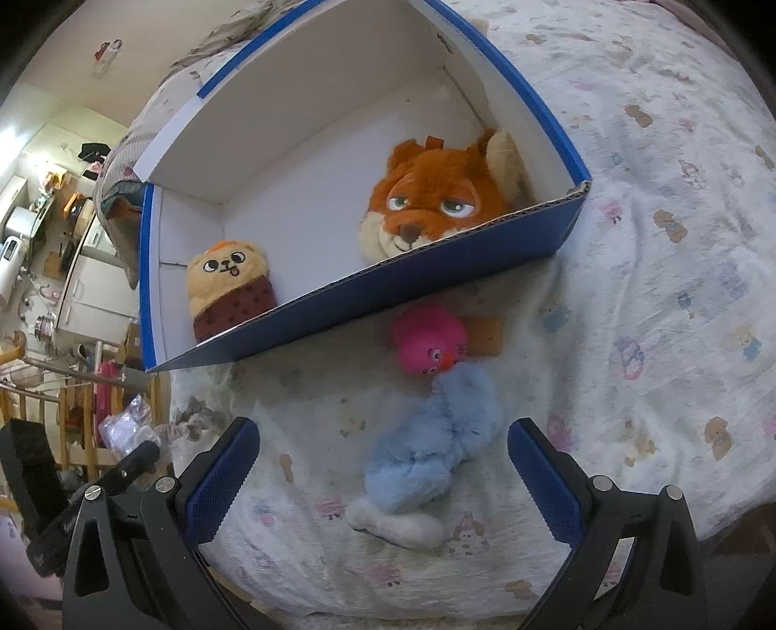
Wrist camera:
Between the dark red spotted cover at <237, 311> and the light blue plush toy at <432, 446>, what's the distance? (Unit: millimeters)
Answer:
Close to 206 millimeters.
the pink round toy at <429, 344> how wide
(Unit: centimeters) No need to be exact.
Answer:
I'd estimate 4 centimeters.
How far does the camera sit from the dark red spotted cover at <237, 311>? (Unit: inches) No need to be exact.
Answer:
About 10 inches from the camera.
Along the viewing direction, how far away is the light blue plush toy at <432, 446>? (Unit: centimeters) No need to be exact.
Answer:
I'd estimate 15 centimeters.
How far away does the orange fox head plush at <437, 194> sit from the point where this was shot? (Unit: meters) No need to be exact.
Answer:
Approximately 0.16 meters.
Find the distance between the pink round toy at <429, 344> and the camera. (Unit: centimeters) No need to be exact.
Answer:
I'd say 16 centimeters.
